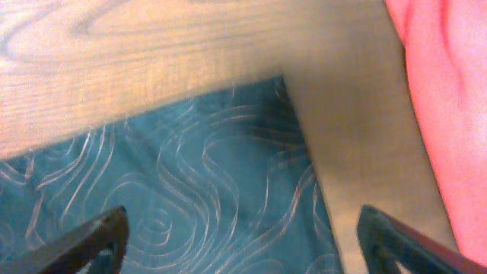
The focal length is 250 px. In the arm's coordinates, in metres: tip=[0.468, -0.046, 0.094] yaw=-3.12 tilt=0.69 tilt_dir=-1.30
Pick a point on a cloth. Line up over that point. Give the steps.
Cloth: at (440, 25)
Where the gripper would land: (268, 211)
Gap right in the image ~ 0.132 m
Gap up in the image ~ 0.134 m
Image right, in the arm's axes = (cos(yaw), sin(yaw)) = (cos(-3.12), sin(-3.12)) = (-1.000, -0.022)
Image up, in the arm's axes = (-sin(yaw), cos(yaw)) = (0.022, -1.000)
Move = gap right * image right + gap up * image up = 0.132 * (-1.000, -0.022) + 0.134 * (0.022, -1.000) = (-0.129, -0.137) m
New position = tip + move = (0.468, -0.046) + (-0.129, -0.137) = (0.339, -0.183) m
Distance to move = sqrt((-0.129)**2 + (-0.137)**2) = 0.188 m
Lined up before the move (within 0.02 m)? 0.188 >= 0.02, so no
